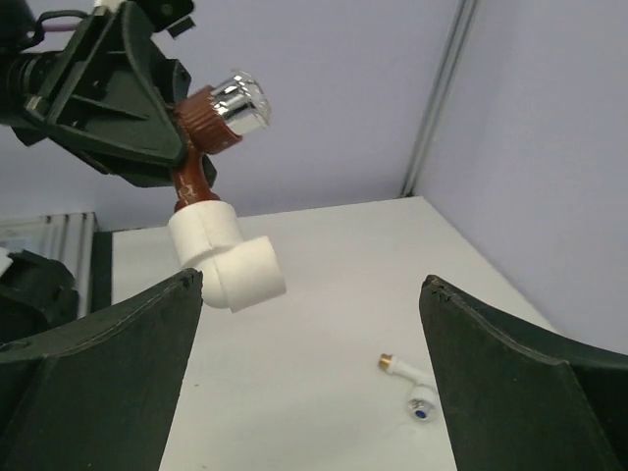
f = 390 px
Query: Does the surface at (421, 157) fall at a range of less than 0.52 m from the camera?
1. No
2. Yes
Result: 1
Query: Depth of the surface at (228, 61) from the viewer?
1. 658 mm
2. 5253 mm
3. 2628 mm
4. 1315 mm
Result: 1
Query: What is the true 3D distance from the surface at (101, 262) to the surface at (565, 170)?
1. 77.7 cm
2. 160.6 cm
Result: 1
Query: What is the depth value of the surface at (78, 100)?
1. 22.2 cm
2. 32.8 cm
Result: 1
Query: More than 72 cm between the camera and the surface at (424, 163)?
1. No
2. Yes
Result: 2
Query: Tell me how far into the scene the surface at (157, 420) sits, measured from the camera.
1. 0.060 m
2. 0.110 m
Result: 2
